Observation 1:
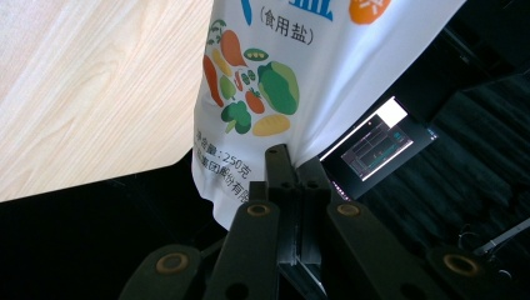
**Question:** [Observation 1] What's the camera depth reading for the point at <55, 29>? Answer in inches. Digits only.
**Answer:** 8.0

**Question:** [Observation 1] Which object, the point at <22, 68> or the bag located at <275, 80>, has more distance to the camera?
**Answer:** point at <22, 68>

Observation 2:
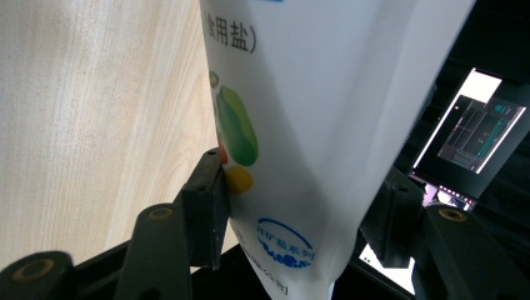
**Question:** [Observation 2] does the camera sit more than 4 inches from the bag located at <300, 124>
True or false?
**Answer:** false

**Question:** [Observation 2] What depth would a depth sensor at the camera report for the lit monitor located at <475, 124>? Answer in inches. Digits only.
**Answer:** 50.9

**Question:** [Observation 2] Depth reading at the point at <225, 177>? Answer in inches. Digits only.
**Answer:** 3.5

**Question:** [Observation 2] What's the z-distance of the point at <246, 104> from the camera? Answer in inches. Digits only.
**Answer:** 2.5

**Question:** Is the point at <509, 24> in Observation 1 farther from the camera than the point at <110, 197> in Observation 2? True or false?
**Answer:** true

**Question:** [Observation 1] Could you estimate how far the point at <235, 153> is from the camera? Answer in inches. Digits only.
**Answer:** 5.3

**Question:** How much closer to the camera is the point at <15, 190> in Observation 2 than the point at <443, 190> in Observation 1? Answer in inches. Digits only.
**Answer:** 65.5

